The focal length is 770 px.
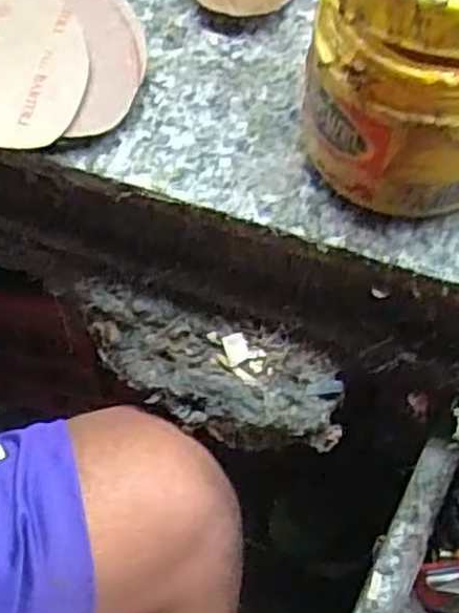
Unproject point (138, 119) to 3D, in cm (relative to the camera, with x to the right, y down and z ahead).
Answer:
(-4.5, -9.0, 38.7)

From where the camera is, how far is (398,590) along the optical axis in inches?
14.85

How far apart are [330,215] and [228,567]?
222 millimetres

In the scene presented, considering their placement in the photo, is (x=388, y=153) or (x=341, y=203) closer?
(x=388, y=153)

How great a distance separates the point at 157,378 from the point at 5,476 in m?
0.099

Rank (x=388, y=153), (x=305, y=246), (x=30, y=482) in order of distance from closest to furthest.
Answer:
(x=388, y=153) → (x=305, y=246) → (x=30, y=482)

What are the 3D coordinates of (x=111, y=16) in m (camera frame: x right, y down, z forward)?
(-0.059, -0.141, 0.396)

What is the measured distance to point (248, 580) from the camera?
85.1 centimetres

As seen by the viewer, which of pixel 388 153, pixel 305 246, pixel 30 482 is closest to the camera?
pixel 388 153

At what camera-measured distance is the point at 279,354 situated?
413 millimetres

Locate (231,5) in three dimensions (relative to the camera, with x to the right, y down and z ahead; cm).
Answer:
(0.0, -14.6, 40.1)

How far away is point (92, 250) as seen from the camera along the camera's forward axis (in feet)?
1.417

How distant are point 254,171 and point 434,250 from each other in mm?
90

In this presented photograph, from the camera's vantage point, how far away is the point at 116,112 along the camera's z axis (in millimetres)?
372

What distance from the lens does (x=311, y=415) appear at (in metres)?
0.405

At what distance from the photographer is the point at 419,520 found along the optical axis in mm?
400

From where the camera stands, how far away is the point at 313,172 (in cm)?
37.3

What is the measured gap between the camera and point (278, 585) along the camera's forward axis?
0.843 metres

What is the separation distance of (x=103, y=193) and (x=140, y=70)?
60 millimetres

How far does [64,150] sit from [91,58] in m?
0.047

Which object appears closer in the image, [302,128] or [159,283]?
[302,128]

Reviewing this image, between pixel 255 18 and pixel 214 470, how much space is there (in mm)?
238
